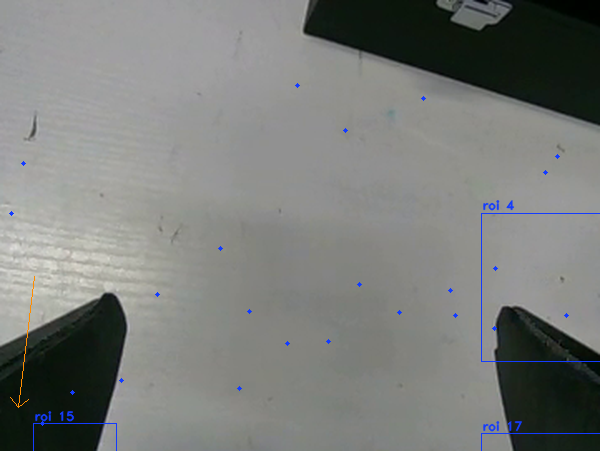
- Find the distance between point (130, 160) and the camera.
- approx. 12.2 inches
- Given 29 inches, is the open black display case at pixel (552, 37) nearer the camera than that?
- yes
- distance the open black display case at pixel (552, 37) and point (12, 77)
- approx. 9.9 inches
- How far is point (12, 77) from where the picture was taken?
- approx. 12.0 inches
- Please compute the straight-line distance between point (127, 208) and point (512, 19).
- approx. 7.7 inches
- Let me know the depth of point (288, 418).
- approx. 11.9 inches
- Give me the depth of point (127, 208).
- approx. 12.0 inches
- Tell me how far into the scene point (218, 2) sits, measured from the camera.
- approx. 13.2 inches
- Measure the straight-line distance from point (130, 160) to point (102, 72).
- approx. 1.8 inches
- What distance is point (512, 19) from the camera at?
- approx. 11.5 inches
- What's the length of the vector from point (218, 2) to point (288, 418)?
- approx. 8.2 inches
